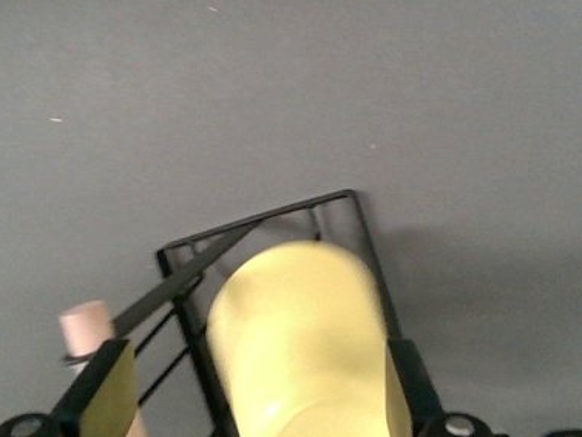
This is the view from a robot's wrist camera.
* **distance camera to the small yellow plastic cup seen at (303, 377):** 20.7 cm
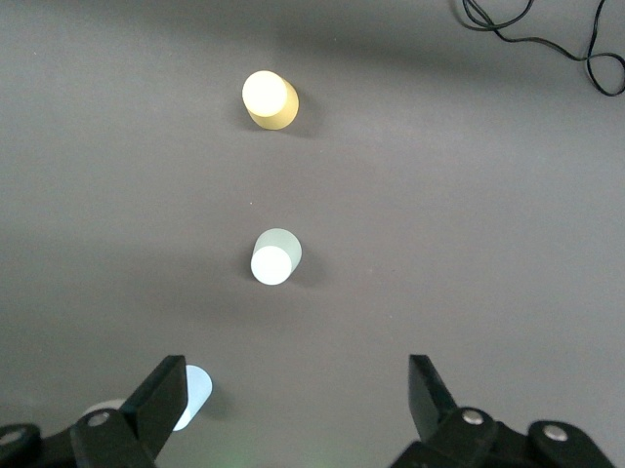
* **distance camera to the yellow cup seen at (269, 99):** 48.1 cm
